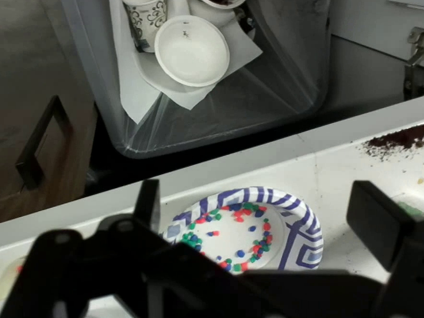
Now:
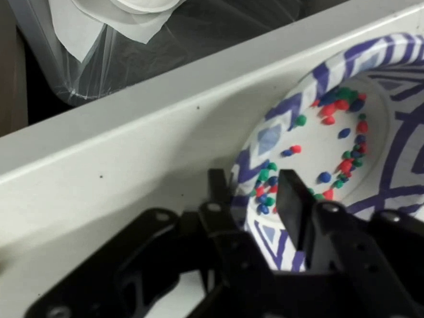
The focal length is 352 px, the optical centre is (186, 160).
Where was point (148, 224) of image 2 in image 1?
on the gripper
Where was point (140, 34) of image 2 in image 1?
[187, 101]
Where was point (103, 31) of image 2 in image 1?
[159, 98]
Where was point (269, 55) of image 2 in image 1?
[215, 175]
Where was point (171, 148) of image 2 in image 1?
hidden
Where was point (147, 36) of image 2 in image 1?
[192, 103]
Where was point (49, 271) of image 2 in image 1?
hidden
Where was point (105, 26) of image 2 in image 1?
[161, 94]
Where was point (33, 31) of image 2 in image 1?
[104, 106]
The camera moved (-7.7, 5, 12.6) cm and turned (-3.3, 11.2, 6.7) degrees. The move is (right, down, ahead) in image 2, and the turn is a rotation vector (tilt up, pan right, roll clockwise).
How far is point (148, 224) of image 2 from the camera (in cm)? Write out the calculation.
In image 1: it moves with the camera, so can't triangulate
Depth ≈ 11.5 cm
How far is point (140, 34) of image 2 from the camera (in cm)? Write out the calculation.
In image 1: (187, 101)
Lens distortion: small
Without the rotation = (187, 101) rotated by (3.3, -11.2, -6.7) degrees = (109, 83)
Disparity in y = 83 - 34 = 49 px
Pixels from centre = 83 - 160 = -77 px
Depth = (focal length * move down - pixels from centre * move ahead) / disparity = (352 * 5 - (-77) * 12.6) / 49 = (1760 - (-970.2)) / 49 = 2730.2 / 49 = 55.7 cm
